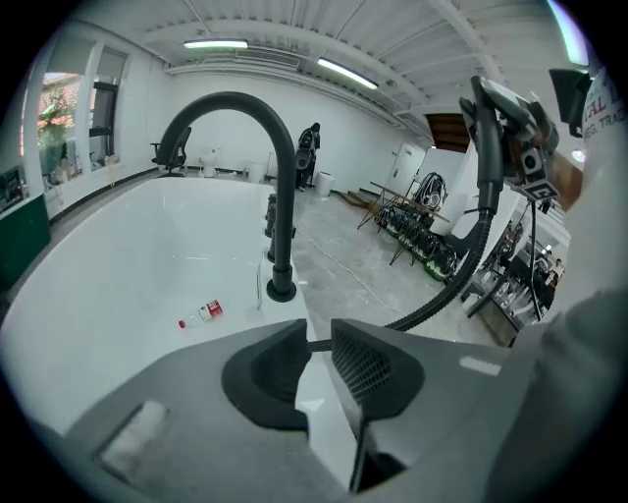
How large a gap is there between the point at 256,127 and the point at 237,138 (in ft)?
1.686

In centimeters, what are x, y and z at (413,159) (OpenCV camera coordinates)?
(336.1, -302.5, 409.4)

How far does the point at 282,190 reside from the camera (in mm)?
178

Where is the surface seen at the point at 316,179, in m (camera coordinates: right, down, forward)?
(0.022, -1.823, 3.732)

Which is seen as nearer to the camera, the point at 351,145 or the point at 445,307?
the point at 445,307

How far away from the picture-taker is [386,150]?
3.796 meters

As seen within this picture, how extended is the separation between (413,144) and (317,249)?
5.210 metres

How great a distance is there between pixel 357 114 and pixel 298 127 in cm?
162.8

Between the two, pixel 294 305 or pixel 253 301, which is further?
pixel 253 301

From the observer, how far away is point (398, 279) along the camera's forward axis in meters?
1.457

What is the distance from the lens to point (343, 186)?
423.5cm

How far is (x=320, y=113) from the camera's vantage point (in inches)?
114.24

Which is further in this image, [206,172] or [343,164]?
[343,164]

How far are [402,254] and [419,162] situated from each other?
4485mm

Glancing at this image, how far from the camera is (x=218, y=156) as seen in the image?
2.773m

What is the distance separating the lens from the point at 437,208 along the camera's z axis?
1.362 m

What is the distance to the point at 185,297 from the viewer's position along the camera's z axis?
54.4cm
